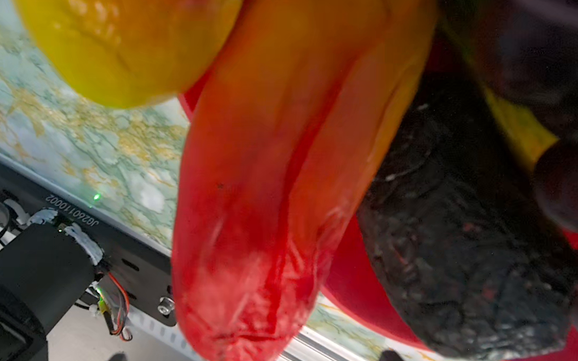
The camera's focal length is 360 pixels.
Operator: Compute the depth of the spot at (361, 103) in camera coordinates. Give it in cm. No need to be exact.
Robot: It's about 8 centimetres away.
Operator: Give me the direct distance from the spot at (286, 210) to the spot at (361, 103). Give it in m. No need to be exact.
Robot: I'd say 0.03 metres.
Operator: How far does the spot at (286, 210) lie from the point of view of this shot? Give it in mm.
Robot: I'd estimate 80 millimetres.
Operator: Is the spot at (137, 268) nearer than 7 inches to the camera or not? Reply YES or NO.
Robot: NO
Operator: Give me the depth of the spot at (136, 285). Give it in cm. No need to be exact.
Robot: Around 27 centimetres.
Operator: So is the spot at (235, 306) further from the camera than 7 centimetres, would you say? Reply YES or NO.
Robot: YES
